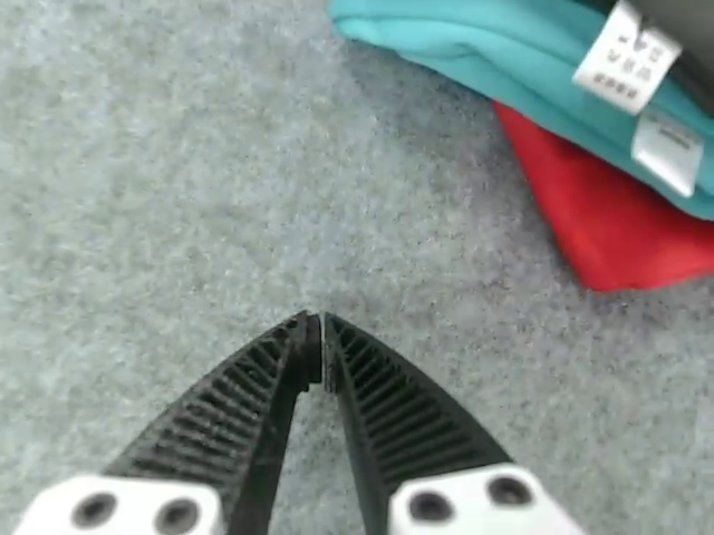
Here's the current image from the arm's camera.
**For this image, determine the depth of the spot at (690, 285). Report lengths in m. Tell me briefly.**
Roughly 0.151 metres.

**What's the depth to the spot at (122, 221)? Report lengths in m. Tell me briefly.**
Somewhere near 0.129 metres.

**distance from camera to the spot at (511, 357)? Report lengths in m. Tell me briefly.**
Roughly 0.142 metres from the viewpoint.

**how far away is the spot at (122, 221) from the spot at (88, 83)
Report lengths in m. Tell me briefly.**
0.037 metres or so.

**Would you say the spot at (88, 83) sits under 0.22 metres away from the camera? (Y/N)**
Y.

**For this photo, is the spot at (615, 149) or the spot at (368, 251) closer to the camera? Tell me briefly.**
It looks like the spot at (615, 149) is nearer.

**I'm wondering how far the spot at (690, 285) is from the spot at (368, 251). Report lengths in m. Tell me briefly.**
About 0.097 metres.

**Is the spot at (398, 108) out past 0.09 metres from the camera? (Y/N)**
Y.

